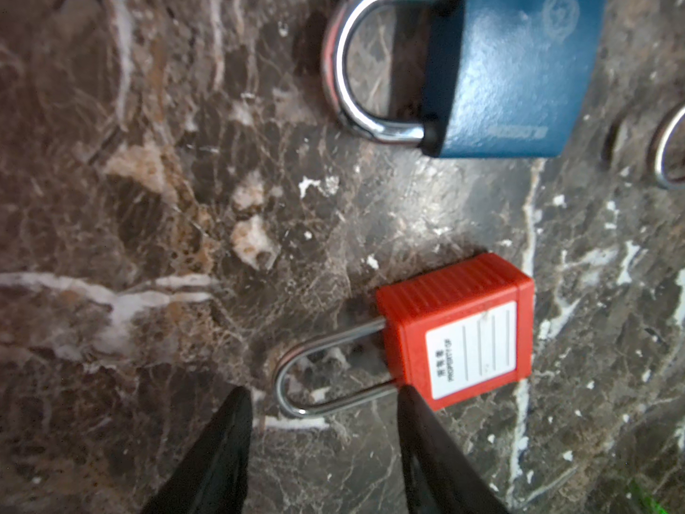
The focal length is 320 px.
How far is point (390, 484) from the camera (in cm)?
14.7
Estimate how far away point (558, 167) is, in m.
0.110
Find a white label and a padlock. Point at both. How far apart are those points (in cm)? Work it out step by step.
White label: at (471, 347), depth ≈ 10.1 cm
Padlock: at (455, 322), depth ≈ 9.7 cm
Difference across the image ≈ 1.1 cm
Depth difference = 10.1 − 9.7 = 0.4 cm
Distance = √(difference across the image² + depth difference²) = √(1.1² + 0.4²) = 1.2 cm
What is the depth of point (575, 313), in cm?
13.4
